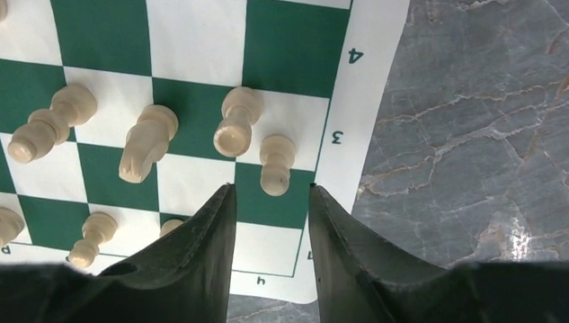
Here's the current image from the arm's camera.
Question: how far away is the spot at (151, 145) from the camera in this shot
Answer: That's 144 millimetres.

Question: How far apart, point to point, are the spot at (151, 145) and the spot at (528, 92)?
Answer: About 151 millimetres apart.

Question: From the camera, how far is the spot at (347, 279)?
Answer: The spot at (347, 279) sits about 68 millimetres away.

Question: What's the range from the camera to the spot at (528, 92)?
Answer: Approximately 156 millimetres.

Question: distance camera the spot at (527, 62)
Answer: Around 150 millimetres.

Question: What is the distance between the camera and the spot at (341, 160)?
Answer: Somewhere near 176 millimetres.

Question: Depth comparison between the spot at (27, 140) and the spot at (102, 145): which is farther?
Answer: The spot at (102, 145), by depth.

